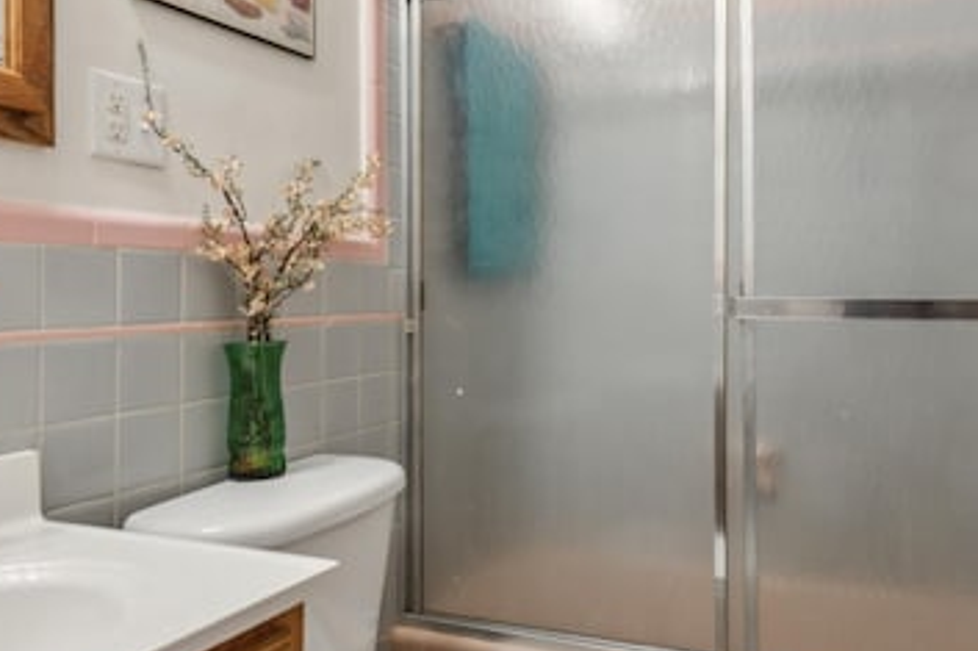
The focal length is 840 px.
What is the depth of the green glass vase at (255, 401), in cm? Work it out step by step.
Opposite edges: (254, 339), (256, 480)
Physical size ≈ 22.1 cm
Size in pixels = √((256 − 254)² + (480 − 339)²) = 141 px
Distance = focal length × physical size / size in pixels = 840 × 22.1 / 141 = 131.7 cm
